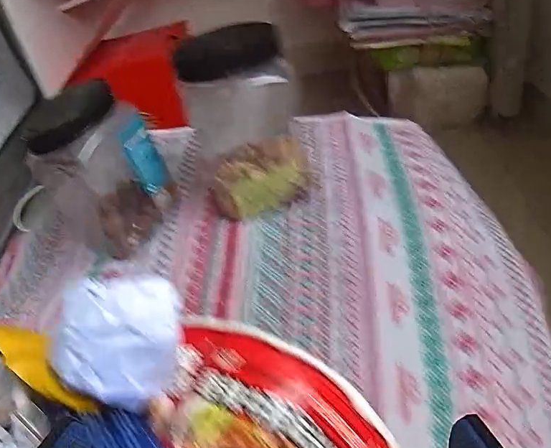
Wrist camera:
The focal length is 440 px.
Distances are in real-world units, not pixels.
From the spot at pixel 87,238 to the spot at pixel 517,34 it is 0.89 m.
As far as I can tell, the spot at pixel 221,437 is 0.19 m from the camera.
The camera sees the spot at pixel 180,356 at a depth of 0.21 m.
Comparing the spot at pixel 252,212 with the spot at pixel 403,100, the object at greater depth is the spot at pixel 403,100.
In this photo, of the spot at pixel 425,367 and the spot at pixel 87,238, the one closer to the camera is the spot at pixel 425,367.
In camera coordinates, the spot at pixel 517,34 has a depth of 0.77 m.
